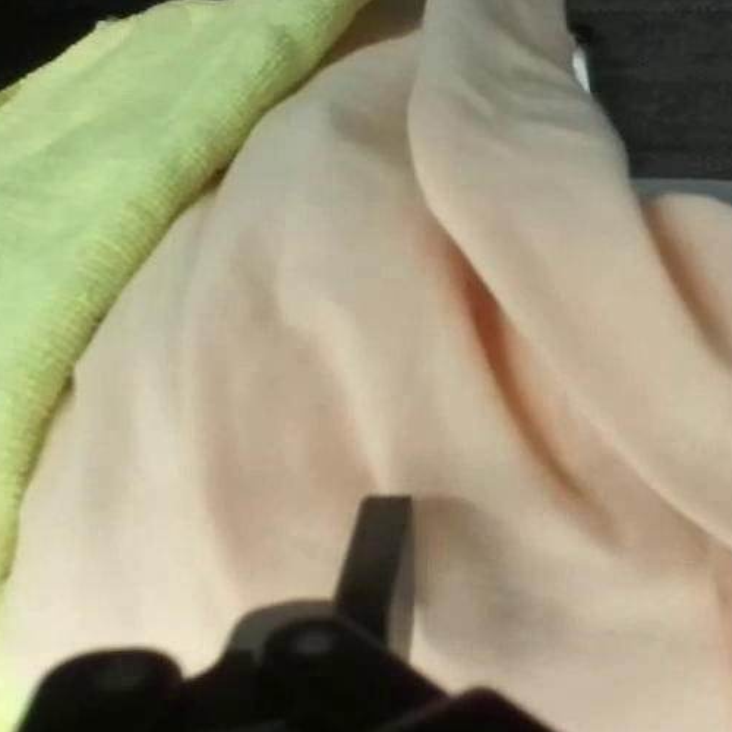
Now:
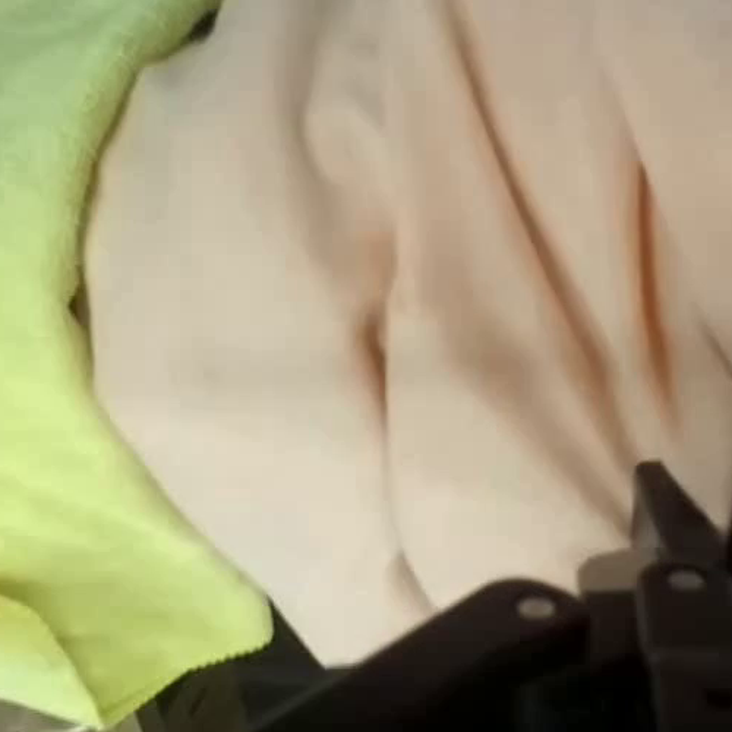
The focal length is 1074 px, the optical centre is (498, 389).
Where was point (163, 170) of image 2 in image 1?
[133, 434]
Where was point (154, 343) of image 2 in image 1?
[104, 616]
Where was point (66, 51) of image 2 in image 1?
[50, 286]
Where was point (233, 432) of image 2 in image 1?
hidden
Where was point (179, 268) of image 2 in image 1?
[138, 542]
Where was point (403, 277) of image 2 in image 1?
hidden
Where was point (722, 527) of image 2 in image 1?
on the gripper
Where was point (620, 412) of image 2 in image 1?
out of view
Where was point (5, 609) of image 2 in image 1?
out of view
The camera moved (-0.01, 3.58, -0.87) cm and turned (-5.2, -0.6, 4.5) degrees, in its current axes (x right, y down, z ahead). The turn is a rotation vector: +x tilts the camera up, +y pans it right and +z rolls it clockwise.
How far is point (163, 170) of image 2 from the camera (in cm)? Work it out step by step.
Match in image 1: (133, 434)
Lens distortion: small
With the camera's turn undone = (133, 434) rotated by (5.2, 0.6, -4.5) degrees = (147, 365)
Parallax in y = 365 - 170 = 195 px
Pixels from centre = 365 - 389 = -24 px
Depth = (focal length * move down - pixels from centre * move ahead) / parallax = (1074 * 3.58 - (-24) * (-0.87)) / 195 = (3844.92 - 20.88) / 195 = 3824.04 / 195 = 19.6 cm
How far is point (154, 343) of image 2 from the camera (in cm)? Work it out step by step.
Match in image 1: (104, 616)
Lens distortion: small
With the camera's turn undone = (104, 616) rotated by (5.2, 0.6, -4.5) degrees = (138, 544)
Parallax in y = 544 - 343 = 201 px
Pixels from centre = 544 - 389 = 155 px
Depth = (focal length * move down - pixels from centre * move ahead) / parallax = (1074 * 3.58 - 155 * (-0.87)) / 201 = (3844.92 - (-134.85)) / 201 = 3979.77 / 201 = 19.8 cm
